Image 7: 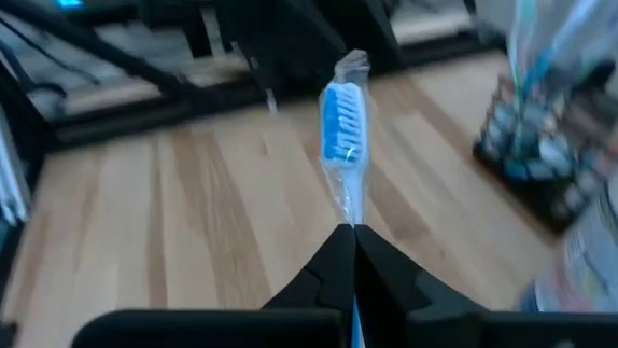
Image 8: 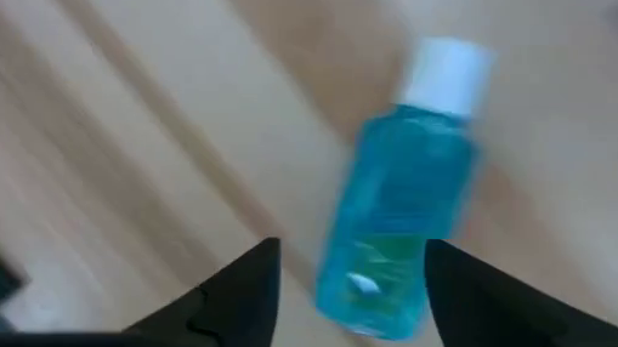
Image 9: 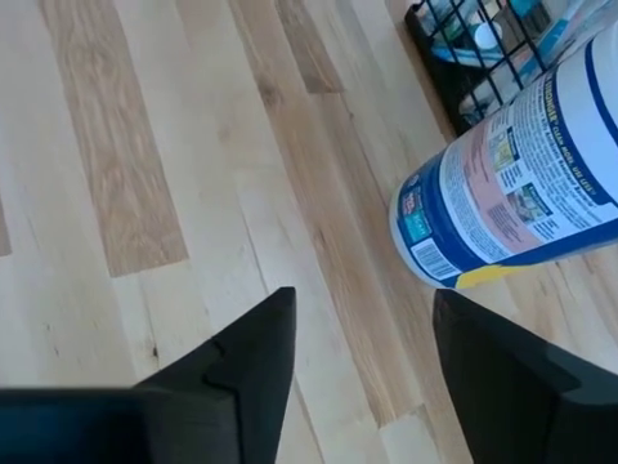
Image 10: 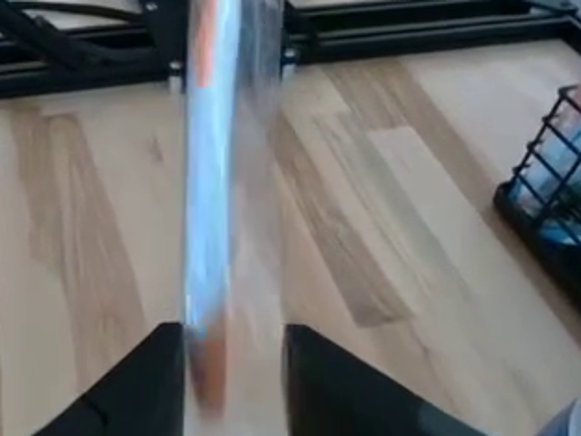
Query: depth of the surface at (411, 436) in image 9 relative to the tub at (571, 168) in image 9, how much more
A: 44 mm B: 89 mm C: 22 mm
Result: B
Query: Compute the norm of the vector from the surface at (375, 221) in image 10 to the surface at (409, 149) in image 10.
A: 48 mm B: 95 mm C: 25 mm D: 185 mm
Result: B
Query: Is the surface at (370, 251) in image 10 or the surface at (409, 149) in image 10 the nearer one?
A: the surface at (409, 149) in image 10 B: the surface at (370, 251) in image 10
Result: B
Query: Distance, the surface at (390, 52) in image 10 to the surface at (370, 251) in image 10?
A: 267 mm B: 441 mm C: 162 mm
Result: A
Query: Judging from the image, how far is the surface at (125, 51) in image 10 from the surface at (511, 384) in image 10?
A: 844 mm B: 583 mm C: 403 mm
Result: C
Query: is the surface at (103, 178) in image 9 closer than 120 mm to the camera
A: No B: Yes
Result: A
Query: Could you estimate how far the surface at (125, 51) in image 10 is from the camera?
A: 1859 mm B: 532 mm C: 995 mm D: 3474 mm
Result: B
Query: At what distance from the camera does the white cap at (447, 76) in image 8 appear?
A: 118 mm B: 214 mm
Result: A
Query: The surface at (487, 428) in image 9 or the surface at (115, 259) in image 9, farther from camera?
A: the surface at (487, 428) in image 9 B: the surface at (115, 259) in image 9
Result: B
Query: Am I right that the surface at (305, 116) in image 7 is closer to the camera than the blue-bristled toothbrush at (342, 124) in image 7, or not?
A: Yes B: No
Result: B
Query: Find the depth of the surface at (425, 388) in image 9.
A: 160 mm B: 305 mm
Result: B
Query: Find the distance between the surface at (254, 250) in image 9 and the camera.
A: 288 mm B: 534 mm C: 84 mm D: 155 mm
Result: A
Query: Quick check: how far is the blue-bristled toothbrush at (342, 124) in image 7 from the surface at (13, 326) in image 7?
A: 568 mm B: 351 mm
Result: B
